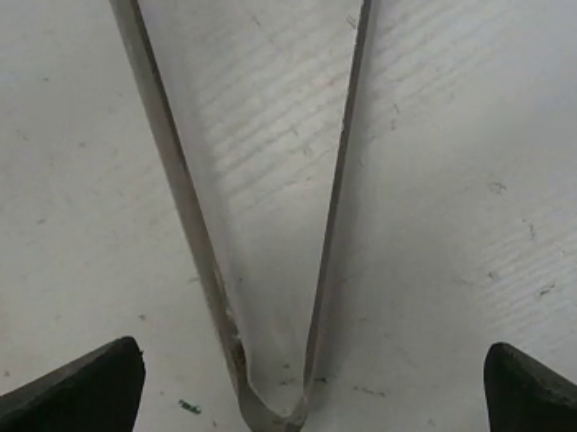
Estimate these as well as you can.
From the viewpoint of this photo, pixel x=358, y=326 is 0.207 m away.
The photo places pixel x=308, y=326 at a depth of 0.209 m.
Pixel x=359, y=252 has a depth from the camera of 0.205 m.
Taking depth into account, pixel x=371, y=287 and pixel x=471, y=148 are 0.054 m apart.
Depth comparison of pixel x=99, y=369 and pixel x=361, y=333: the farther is pixel x=361, y=333.
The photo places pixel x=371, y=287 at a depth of 0.205 m.
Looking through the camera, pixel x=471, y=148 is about 0.197 m away.
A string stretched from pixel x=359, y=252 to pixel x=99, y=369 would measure 0.100 m.
